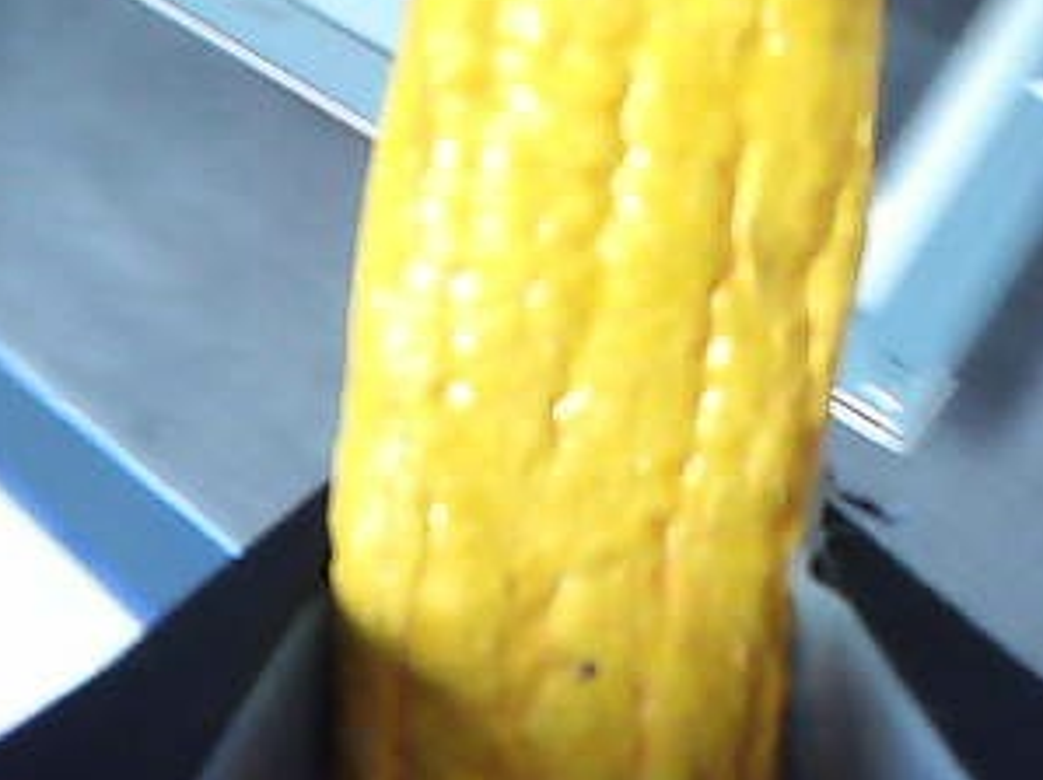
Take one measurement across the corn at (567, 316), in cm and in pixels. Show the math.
Real size ≈ 3.3 cm
Edge pixels: (351, 290), (837, 349)
Apparent size = √((837 - 351)² + (349 - 290)²) = 490 px
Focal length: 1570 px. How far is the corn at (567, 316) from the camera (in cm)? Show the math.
Distance = focal length × real size / apparent size = 1570 × 3.3 / 490 = 10.6 cm
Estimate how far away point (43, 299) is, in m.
0.462
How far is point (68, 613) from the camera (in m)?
0.421
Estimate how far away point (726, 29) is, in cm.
10.4
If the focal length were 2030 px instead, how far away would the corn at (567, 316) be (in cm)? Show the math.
Distance = focal length × real size / apparent size = 2030 × 3.3 / 490 = 13.7 cm
